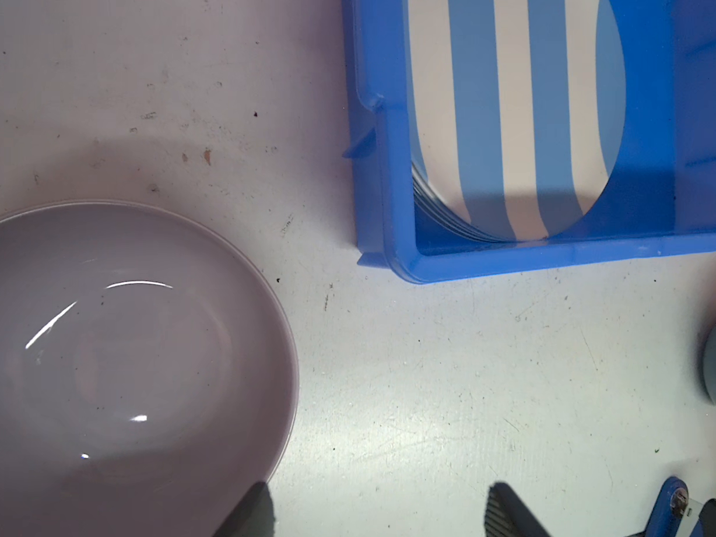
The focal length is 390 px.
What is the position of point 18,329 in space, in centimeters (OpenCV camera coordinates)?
(-17.6, 3.0, 21.4)

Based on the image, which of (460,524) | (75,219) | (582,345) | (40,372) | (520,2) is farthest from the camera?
(582,345)

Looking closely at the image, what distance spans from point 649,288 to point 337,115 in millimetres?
338

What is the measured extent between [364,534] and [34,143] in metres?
0.302

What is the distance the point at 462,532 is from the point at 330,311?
0.201m

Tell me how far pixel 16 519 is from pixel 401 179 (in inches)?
8.74

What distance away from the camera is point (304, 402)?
0.262 meters

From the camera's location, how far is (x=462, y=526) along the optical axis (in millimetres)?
302

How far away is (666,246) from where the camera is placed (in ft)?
0.765

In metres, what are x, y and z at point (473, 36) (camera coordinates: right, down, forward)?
(0.072, -0.134, 0.245)

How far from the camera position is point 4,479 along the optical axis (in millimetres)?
188

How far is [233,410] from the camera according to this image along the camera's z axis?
0.233 m

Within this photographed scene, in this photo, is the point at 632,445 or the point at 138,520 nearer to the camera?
the point at 138,520

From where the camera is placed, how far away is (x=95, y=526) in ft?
0.629

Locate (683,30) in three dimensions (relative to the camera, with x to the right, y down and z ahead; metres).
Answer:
(0.307, -0.210, 0.359)

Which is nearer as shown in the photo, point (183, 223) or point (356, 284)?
point (183, 223)

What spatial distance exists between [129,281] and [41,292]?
40 mm

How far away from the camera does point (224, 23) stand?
0.245 meters

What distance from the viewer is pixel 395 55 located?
17.5cm

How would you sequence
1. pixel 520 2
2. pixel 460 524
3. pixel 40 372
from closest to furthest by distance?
1. pixel 40 372
2. pixel 520 2
3. pixel 460 524

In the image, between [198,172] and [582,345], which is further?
[582,345]

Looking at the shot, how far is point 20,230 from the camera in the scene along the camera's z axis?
166mm

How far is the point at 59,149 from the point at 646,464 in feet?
1.747
